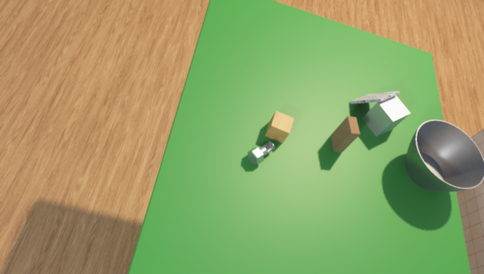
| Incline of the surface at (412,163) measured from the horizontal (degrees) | 69 |
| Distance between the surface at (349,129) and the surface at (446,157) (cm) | 23.8 |
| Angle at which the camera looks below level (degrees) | 55 |
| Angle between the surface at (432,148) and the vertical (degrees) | 27 |
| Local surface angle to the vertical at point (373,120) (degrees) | 0 |
